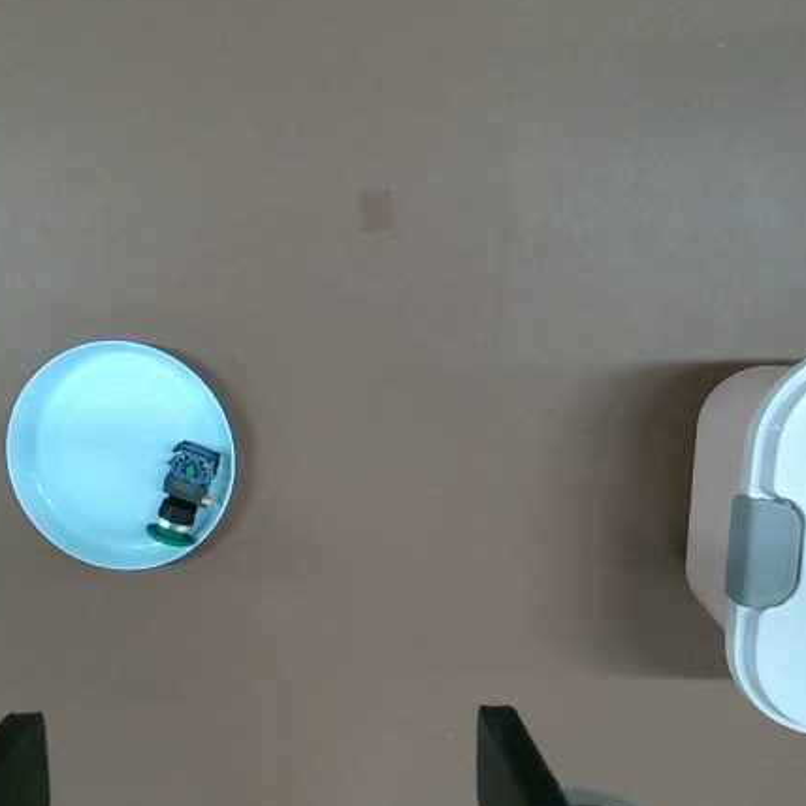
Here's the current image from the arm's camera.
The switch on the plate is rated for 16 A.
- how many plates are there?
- There is one plate.
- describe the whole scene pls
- A plain brownish surface seen from above, with a round light blue plate on the left holding a small switch. A pale container with a clip-on lid is partly cut off at the right edge. Two dark gripper fingers poke in at the bottom.
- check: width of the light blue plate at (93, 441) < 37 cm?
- yes
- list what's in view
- A light blue plate with a green-capped push-button switch on it, a white lidded container with a grey latch, and dark gripper fingers at the bottom edge.
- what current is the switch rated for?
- The switch is rated for 16 A.
